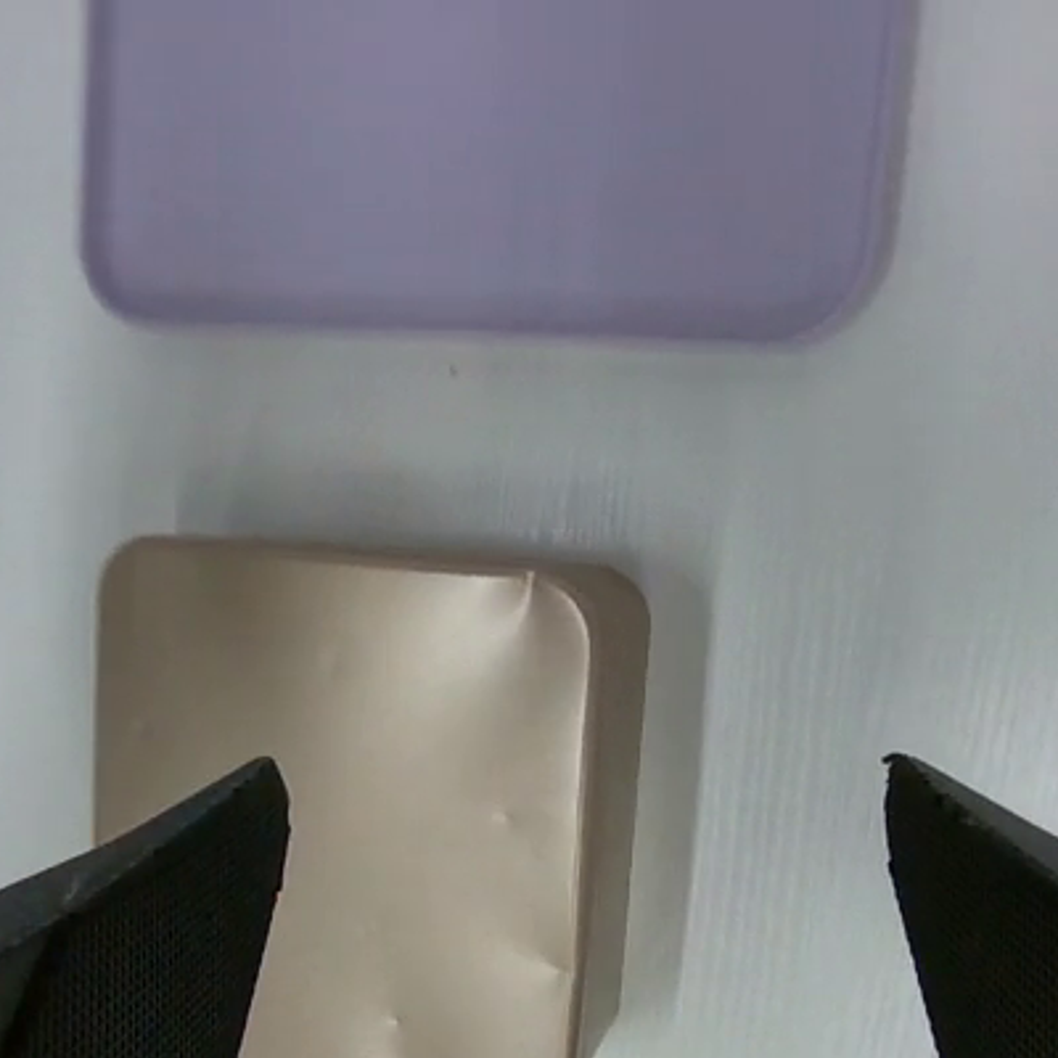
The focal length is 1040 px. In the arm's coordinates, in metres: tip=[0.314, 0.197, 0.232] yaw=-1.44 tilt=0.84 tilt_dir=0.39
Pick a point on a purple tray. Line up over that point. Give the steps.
Purple tray: at (659, 170)
Spot straight below the gripper: (757, 660)
Offset right in the picture ≈ -0.032 m
Offset up in the picture ≈ 0.168 m
Picture right, in the arm's axes = (cos(yaw), sin(yaw)) = (cos(-1.44), sin(-1.44)) = (0.130, -0.991)
Picture up, in the arm's axes = (-sin(yaw), cos(yaw)) = (0.991, 0.130)
Move = offset right × picture right + offset up × picture up = -0.032 × (0.130, -0.991) + 0.168 × (0.991, 0.130) = (0.162, 0.054) m
Target = tip + move = (0.314, 0.197) + (0.162, 0.054) = (0.476, 0.251) m
Length of the move = √(0.162² + 0.054²) = 0.171 m
Lined up before the move (within 0.02 m)? 0.171 ≥ 0.02, so no
